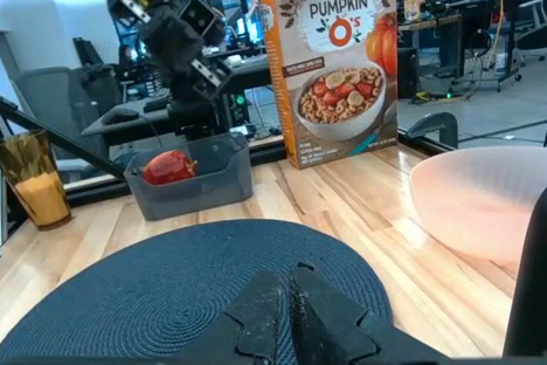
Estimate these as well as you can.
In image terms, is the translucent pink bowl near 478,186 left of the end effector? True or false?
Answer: False.
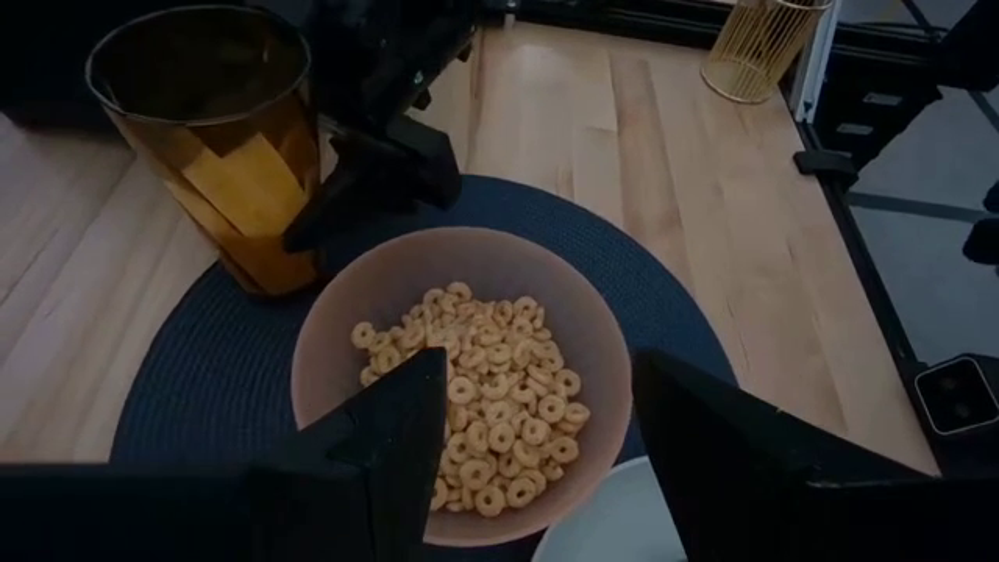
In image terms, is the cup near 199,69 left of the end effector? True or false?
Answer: True.
